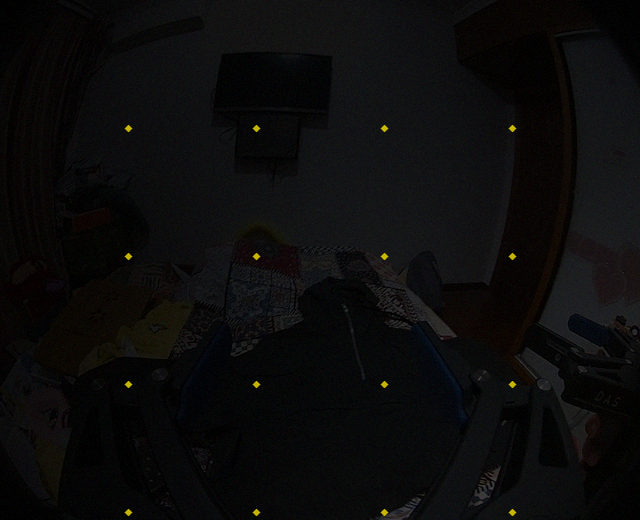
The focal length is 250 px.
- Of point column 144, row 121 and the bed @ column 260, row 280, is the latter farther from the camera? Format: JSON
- {"estimate": false}
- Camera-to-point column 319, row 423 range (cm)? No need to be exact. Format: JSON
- {"estimate_cm": 31}
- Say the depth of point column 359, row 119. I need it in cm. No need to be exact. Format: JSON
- {"estimate_cm": 141}
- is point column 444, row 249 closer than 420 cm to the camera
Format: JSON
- {"estimate": true}
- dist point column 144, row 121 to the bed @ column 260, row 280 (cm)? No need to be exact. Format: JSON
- {"estimate_cm": 152}
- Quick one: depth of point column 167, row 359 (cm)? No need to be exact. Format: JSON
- {"estimate_cm": 41}
